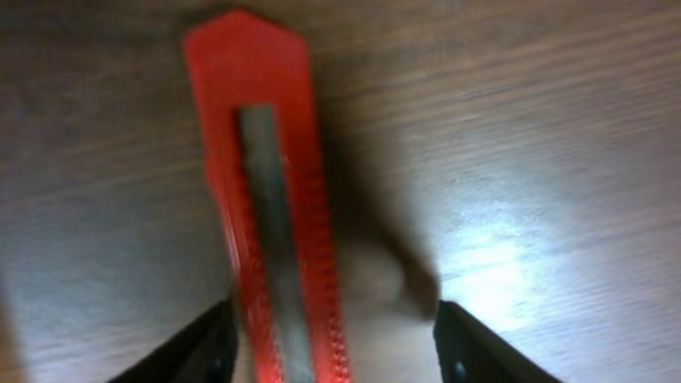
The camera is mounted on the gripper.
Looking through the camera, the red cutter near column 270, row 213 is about 8.6 centimeters away.
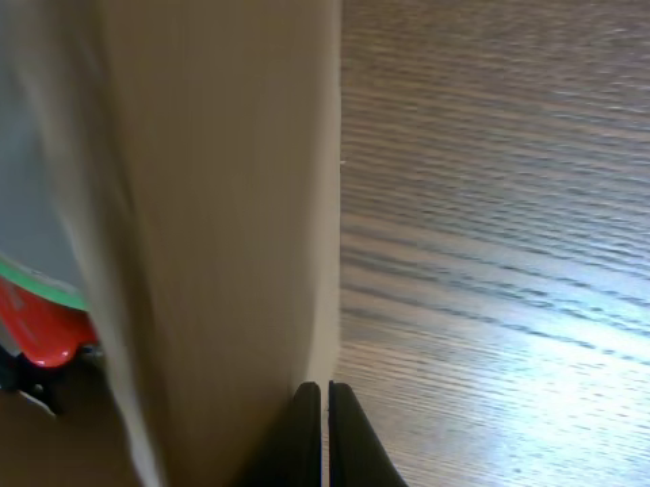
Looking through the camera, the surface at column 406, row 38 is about 11.4 centimeters away.
